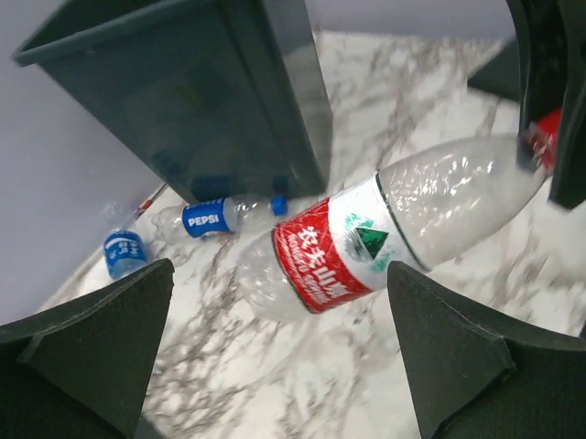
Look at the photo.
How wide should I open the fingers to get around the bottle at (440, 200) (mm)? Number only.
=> 64
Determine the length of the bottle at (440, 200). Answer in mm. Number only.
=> 201
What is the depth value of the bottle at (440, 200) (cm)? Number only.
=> 19.0
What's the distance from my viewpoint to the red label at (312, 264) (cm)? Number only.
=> 22.2
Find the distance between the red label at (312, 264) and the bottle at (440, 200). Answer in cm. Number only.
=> 8.3
